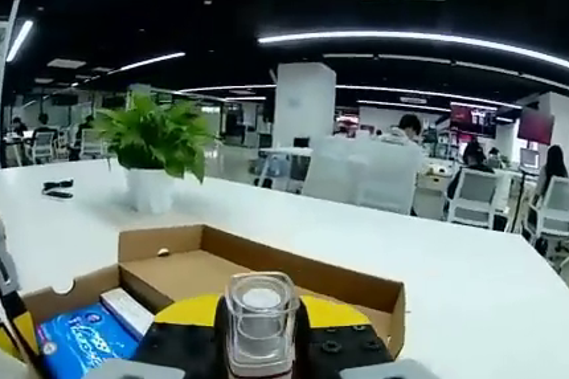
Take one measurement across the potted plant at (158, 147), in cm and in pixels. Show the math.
Actual span ≈ 26.5 cm
Opposite edges: (121, 166), (206, 125)
Apparent span = √((206 − 121)² + (166 − 125)²) = 94 px
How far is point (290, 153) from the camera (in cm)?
442.2
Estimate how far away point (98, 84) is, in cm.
482.4
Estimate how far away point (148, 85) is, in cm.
507.7
